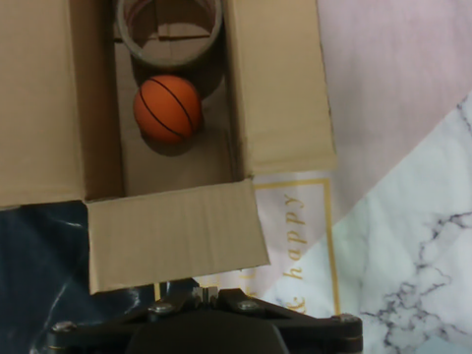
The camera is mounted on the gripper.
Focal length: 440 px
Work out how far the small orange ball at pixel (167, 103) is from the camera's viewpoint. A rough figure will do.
37 centimeters
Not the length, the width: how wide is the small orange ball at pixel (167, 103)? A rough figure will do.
6 centimeters
